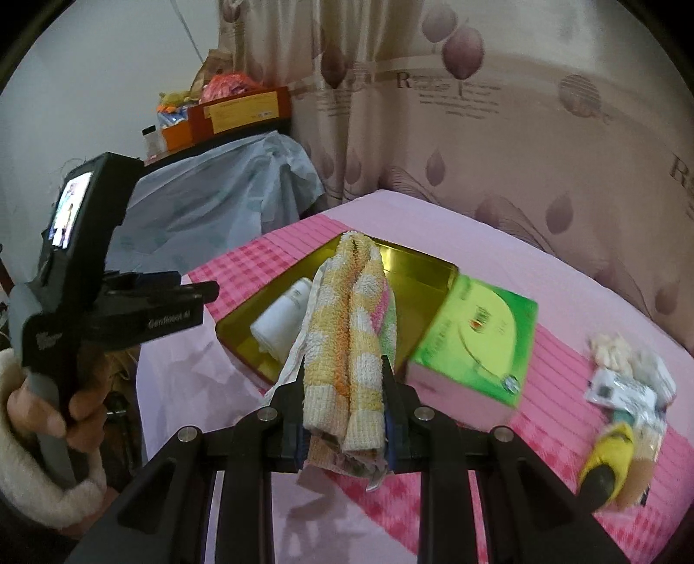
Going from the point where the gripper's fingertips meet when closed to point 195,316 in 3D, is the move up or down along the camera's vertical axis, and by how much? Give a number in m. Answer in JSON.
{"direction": "up", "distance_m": 0.023}

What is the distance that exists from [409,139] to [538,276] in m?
0.405

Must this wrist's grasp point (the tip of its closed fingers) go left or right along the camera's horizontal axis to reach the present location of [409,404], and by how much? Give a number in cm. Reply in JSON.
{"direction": "right", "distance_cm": 2.0}

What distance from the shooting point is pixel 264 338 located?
0.236 m

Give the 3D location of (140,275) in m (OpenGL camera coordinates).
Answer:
(-0.176, 0.016, -0.178)

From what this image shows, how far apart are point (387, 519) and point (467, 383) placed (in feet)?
0.396

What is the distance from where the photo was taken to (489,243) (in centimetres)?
42.8

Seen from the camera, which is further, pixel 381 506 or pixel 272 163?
pixel 272 163

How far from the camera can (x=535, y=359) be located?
0.241 m

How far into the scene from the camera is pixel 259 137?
739 millimetres

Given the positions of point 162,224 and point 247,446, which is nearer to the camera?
point 247,446

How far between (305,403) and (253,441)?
0.070 feet

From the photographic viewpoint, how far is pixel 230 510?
0.132ft

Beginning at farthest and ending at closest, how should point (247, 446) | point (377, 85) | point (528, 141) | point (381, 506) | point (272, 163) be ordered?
point (272, 163)
point (377, 85)
point (528, 141)
point (381, 506)
point (247, 446)

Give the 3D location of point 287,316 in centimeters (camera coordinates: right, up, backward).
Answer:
(-5.6, -2.1, -24.9)

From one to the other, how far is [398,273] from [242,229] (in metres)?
0.628

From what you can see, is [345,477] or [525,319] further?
[525,319]

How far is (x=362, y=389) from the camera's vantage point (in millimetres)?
83

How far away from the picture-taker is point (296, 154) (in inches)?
32.90

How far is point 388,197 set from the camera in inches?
23.46

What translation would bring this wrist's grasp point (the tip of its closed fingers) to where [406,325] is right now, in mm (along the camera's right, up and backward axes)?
(68, 1, -169)

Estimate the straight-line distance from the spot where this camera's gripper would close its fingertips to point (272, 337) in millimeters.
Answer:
128

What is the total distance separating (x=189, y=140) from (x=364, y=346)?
1.114 metres

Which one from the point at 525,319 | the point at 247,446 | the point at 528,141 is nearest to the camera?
the point at 247,446

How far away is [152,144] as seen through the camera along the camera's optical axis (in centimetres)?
76.7

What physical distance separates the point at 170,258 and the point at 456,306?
32.69 inches

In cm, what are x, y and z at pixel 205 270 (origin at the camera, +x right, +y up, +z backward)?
(-23.9, 4.1, -41.0)
